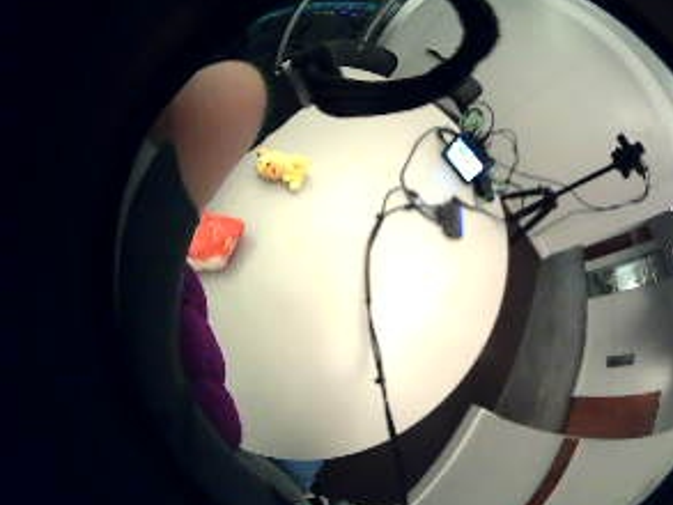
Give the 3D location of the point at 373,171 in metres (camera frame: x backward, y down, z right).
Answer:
(-0.396, -0.183, 0.072)

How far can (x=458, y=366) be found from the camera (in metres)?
0.270

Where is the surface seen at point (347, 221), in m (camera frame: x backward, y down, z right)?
(-0.352, -0.057, 0.020)

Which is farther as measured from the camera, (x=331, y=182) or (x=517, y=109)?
(x=517, y=109)

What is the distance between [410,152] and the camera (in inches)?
17.02

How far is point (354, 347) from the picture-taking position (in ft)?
0.931

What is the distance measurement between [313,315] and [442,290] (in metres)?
0.246

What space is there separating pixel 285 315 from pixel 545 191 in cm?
76.5

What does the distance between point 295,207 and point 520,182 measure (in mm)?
2206

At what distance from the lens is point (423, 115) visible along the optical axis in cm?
50.9

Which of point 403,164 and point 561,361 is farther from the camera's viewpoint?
point 561,361

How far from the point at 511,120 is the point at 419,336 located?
2098 mm

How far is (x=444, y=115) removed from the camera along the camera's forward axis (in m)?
0.541

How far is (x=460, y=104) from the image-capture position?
3.627 ft

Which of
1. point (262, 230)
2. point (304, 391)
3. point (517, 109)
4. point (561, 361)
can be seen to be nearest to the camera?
point (304, 391)

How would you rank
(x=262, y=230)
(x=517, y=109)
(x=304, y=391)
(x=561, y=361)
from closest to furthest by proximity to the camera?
(x=304, y=391), (x=262, y=230), (x=561, y=361), (x=517, y=109)

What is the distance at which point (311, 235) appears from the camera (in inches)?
13.30

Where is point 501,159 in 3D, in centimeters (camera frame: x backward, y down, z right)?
(-119.5, -99.8, 152.9)

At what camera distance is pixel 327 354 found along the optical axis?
0.914 feet

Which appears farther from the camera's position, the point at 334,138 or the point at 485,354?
the point at 485,354

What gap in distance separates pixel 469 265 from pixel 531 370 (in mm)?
1781

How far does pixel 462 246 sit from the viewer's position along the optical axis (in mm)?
357

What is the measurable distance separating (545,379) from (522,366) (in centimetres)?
32.4
